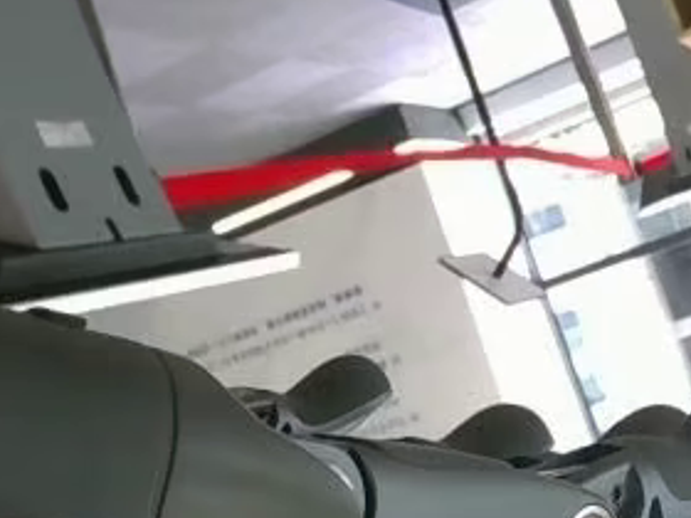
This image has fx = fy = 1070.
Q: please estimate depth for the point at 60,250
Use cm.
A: 102.5
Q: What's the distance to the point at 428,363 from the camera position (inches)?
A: 189.8
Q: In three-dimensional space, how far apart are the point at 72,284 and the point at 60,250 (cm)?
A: 4.0
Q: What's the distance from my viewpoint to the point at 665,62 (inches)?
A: 125.1
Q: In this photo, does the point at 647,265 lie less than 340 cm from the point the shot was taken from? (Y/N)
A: N
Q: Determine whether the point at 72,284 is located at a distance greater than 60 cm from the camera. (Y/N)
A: Y
